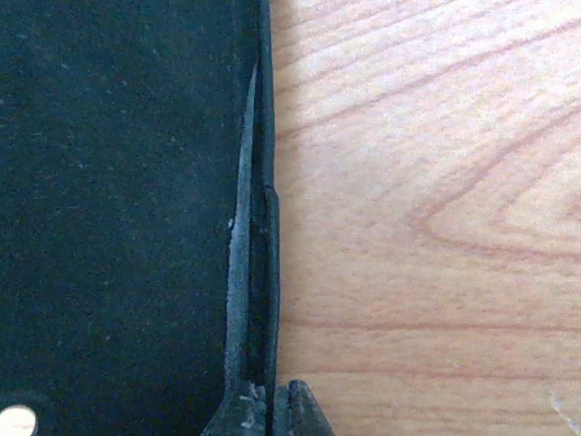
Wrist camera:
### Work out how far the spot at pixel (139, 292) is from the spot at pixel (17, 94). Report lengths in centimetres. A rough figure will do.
6 cm

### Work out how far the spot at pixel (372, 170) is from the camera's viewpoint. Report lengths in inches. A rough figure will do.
4 in

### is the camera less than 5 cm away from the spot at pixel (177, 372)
no

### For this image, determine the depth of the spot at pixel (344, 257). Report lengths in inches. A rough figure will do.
4 in

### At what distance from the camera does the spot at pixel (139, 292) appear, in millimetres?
104 mm

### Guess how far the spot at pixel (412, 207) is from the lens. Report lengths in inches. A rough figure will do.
4 in

